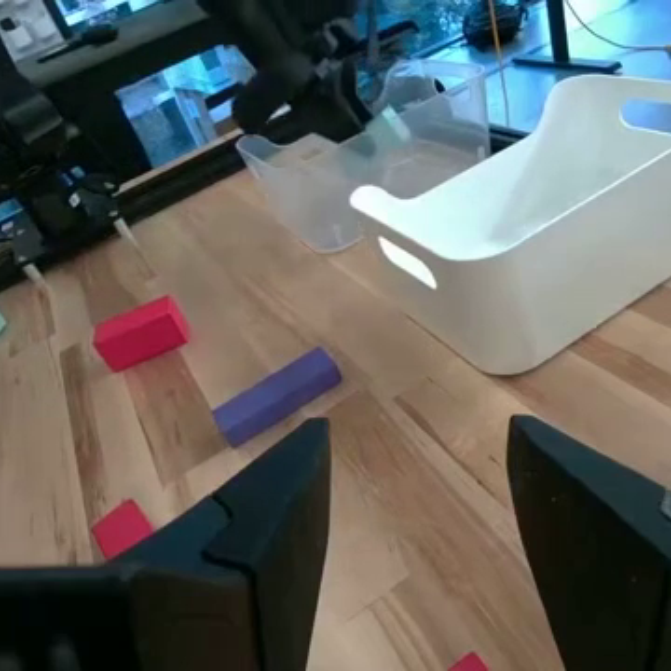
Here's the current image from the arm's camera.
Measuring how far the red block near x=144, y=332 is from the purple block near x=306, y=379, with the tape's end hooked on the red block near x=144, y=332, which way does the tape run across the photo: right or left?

Right.

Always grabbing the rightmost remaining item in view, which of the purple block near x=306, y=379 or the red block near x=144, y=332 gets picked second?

The red block.

